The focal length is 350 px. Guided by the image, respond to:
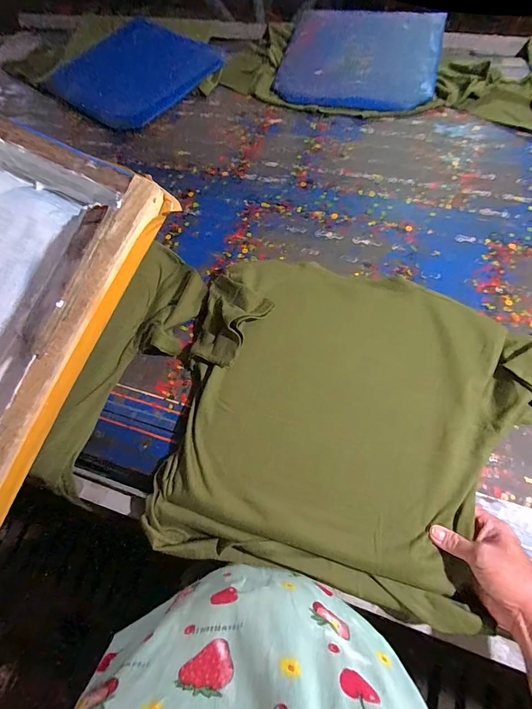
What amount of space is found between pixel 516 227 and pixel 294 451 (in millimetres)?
597

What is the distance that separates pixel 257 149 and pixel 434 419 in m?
0.710

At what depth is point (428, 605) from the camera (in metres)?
0.422

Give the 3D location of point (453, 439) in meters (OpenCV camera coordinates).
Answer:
(0.260, 0.118, 0.485)

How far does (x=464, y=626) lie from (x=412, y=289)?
461 mm

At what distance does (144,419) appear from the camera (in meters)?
0.585

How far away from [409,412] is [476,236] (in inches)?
15.49

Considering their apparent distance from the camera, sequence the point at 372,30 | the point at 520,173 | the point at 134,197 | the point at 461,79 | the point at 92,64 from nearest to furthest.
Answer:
the point at 134,197, the point at 520,173, the point at 461,79, the point at 372,30, the point at 92,64

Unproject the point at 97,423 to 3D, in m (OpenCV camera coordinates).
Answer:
(-0.281, 0.115, 0.581)

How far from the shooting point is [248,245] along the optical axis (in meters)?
0.706

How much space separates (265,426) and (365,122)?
75.2 cm

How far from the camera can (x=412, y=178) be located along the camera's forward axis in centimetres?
74.2

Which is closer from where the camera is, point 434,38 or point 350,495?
point 350,495

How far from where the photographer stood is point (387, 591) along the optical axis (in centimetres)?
43.4

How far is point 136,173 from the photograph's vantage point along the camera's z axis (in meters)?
0.336

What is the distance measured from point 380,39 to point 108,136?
759 millimetres

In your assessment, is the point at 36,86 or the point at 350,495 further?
the point at 36,86

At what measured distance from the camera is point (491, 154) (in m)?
0.752

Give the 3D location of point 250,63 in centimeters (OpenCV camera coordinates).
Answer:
(-4.1, -78.8, 94.6)

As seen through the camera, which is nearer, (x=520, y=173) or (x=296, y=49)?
(x=520, y=173)

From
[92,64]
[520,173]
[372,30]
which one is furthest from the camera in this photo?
[92,64]

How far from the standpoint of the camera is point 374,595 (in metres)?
0.439

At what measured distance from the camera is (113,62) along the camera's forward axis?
3.363 ft
